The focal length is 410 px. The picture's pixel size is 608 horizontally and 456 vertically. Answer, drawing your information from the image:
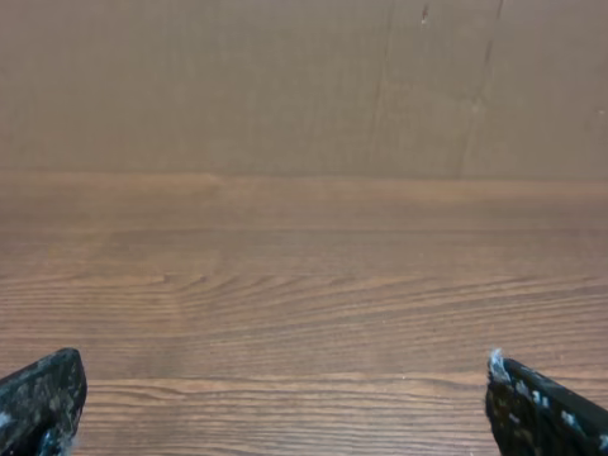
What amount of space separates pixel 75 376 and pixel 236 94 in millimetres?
521

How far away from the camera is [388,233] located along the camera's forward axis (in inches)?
19.16

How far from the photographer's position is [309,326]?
0.35 meters

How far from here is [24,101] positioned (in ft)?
1.79

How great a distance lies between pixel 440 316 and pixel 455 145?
1.125ft

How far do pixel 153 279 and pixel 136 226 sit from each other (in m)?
0.11

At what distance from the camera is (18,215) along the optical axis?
47.5cm

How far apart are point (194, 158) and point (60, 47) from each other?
21.8cm

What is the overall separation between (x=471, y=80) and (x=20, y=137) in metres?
0.64

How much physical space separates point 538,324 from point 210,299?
0.29 m

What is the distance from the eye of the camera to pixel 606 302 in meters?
0.40

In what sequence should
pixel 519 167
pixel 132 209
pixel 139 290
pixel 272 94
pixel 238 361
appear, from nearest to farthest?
pixel 238 361 < pixel 139 290 < pixel 132 209 < pixel 272 94 < pixel 519 167

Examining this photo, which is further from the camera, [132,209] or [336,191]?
[336,191]

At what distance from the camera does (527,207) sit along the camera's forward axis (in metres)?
0.57

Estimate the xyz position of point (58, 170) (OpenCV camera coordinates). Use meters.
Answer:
(-0.360, -0.085, 0.592)

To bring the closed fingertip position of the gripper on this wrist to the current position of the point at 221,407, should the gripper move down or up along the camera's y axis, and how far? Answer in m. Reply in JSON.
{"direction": "down", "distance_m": 0.087}

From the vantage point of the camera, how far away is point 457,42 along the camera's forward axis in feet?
1.81

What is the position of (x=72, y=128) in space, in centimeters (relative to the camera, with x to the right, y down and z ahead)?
(-32.5, -14.0, 56.7)

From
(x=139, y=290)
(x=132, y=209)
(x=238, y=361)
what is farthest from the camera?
(x=132, y=209)

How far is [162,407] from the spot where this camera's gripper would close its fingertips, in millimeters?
216

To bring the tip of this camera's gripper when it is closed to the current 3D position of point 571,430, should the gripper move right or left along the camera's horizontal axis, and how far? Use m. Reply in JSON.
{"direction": "right", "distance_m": 0.049}

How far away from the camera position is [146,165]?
60.0 cm

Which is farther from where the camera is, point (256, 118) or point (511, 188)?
point (511, 188)

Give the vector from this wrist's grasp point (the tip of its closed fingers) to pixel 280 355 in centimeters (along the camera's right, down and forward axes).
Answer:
(-1.5, 6.4, 22.2)

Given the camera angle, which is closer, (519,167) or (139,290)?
(139,290)

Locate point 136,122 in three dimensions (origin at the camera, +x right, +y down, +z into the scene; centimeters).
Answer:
(-23.5, -14.8, 56.9)

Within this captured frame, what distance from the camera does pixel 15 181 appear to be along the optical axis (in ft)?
1.82
